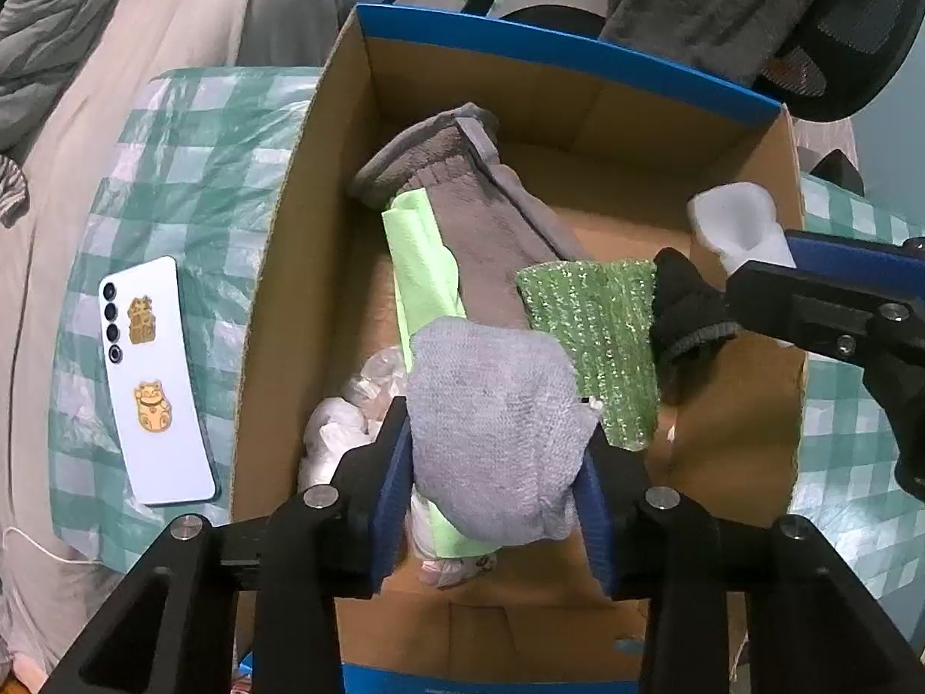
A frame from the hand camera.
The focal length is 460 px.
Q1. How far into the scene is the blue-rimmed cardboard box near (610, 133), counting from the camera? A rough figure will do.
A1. I'd estimate 26 cm.

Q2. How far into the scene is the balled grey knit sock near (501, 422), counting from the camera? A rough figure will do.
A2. I'd estimate 10 cm.

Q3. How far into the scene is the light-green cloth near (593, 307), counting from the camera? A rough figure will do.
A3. I'd estimate 23 cm.

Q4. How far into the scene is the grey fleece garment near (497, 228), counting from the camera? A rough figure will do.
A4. I'd estimate 24 cm.

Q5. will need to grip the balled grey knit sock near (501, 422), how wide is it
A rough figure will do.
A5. About 4 cm across.

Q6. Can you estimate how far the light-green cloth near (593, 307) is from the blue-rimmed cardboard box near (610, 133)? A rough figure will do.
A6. Around 11 cm.

